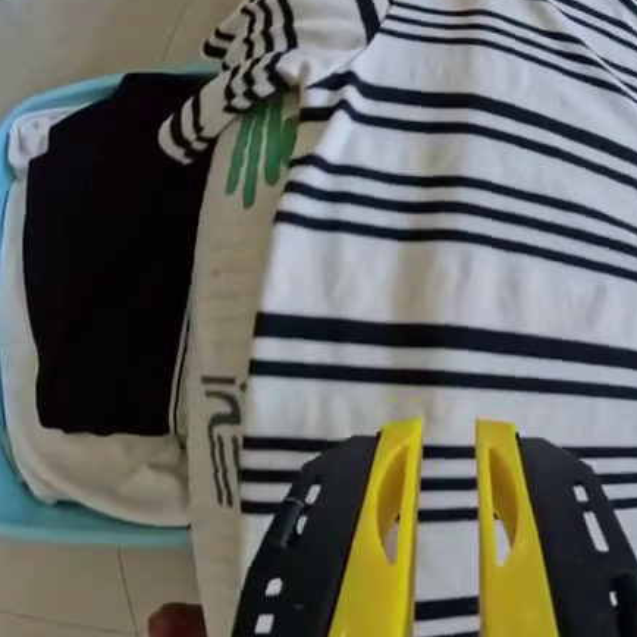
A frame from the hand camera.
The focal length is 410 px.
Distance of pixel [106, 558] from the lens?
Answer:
around 25.5 inches
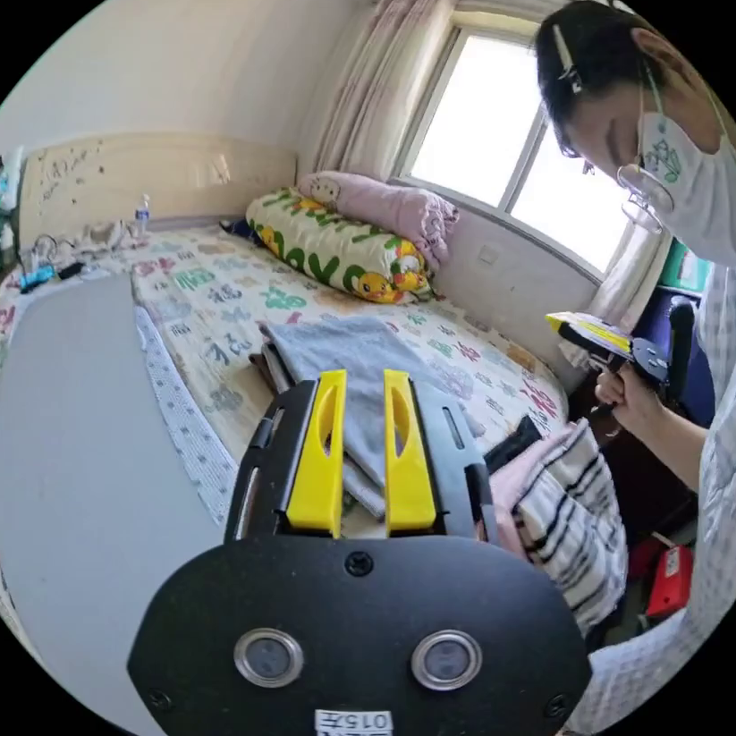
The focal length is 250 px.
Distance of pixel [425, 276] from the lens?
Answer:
around 47.5 inches
